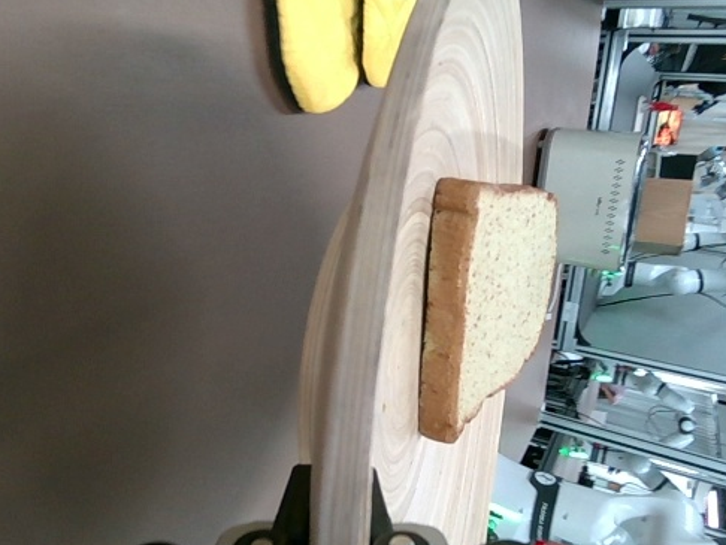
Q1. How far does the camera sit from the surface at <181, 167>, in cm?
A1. approximately 30.4 cm

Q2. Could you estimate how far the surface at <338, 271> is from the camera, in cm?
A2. approximately 11.3 cm

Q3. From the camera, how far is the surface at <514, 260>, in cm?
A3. approximately 25.8 cm

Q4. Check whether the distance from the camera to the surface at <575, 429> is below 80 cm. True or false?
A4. false

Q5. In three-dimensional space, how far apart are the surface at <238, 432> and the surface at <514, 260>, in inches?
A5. approximately 9.0 in

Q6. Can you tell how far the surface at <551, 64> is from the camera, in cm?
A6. approximately 104.5 cm

